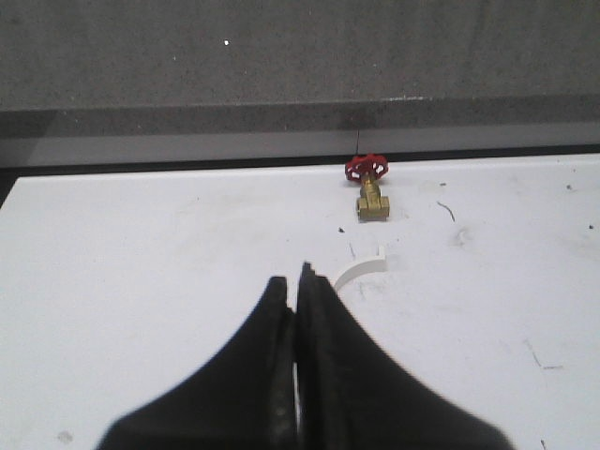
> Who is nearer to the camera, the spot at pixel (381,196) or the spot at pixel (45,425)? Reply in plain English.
I'd say the spot at pixel (45,425).
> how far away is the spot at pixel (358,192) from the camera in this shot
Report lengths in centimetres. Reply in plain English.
Around 54.6cm.
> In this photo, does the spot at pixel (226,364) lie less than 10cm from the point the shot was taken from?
yes
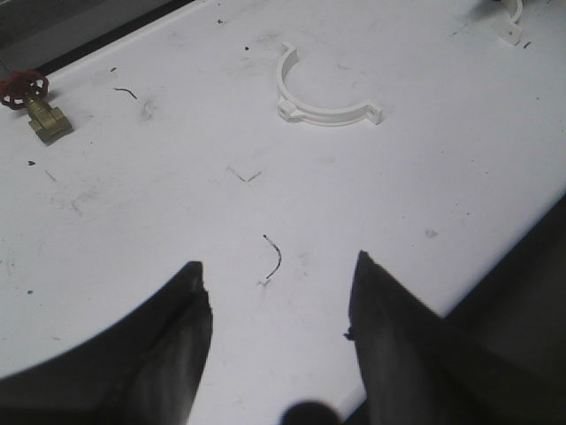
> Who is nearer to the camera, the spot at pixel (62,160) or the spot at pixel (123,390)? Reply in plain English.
I'd say the spot at pixel (123,390).
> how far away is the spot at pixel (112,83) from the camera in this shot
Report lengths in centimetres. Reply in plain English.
Around 50.7cm.
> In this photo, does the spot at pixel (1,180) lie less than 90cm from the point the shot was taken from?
yes
